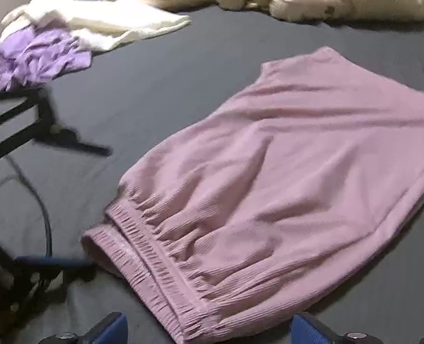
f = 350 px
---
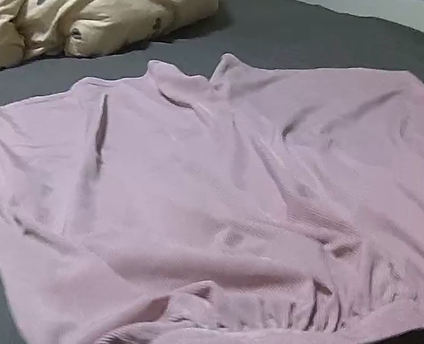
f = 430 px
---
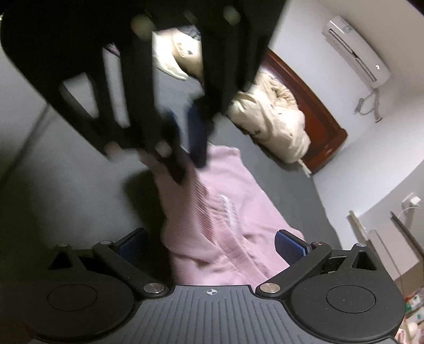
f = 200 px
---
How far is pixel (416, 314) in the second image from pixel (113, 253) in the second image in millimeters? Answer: A straight line from pixel (416, 314) in the second image to pixel (113, 253) in the second image would be 150 millimeters long.
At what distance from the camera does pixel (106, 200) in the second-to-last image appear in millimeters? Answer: Judging by eye, pixel (106, 200) in the second-to-last image is 280 millimeters from the camera.
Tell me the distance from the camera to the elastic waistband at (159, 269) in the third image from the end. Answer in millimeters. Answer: The scene depth at the elastic waistband at (159, 269) in the third image from the end is 232 millimeters.
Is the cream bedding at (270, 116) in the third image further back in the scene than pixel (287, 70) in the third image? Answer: No
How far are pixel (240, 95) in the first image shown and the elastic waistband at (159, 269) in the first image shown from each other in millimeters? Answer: distance from pixel (240, 95) in the first image shown to the elastic waistband at (159, 269) in the first image shown is roughly 274 millimeters
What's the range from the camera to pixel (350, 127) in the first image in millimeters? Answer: Seen from the camera, pixel (350, 127) in the first image lies at a depth of 383 millimeters.
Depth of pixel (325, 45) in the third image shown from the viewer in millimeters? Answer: From the lens, pixel (325, 45) in the third image shown is about 1395 millimeters away.
